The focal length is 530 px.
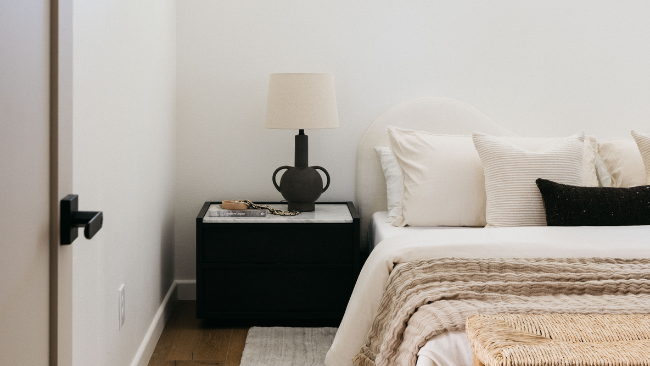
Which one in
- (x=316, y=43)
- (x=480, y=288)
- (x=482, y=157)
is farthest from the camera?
(x=316, y=43)

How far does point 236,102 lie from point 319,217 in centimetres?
78

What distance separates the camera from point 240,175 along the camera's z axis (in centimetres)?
277

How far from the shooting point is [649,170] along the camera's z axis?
7.49 ft

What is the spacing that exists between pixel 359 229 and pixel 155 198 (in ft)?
2.94

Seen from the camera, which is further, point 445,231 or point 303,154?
point 303,154

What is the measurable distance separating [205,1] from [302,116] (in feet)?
2.82

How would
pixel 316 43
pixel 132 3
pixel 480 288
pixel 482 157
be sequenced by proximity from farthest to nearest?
1. pixel 316 43
2. pixel 482 157
3. pixel 132 3
4. pixel 480 288

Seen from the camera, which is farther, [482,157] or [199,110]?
[199,110]

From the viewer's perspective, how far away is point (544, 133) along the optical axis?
2.79m

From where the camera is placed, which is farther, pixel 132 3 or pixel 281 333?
pixel 281 333

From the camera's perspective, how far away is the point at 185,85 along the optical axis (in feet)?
8.86

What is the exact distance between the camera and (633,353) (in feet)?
3.31

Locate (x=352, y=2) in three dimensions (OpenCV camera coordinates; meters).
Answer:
(0.14, -0.92, 2.69)

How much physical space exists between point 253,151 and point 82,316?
154 cm

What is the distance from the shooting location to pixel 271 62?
2708mm

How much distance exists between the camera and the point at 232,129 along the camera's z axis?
108 inches

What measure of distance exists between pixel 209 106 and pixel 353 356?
4.94 feet

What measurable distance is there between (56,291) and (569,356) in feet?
2.93

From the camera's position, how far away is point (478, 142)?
7.51 ft

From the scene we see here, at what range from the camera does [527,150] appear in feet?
7.97

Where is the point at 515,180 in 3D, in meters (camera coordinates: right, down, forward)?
(0.78, -0.01, 2.17)

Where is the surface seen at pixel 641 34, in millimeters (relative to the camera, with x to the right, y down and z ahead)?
(1658, -778, 2769)
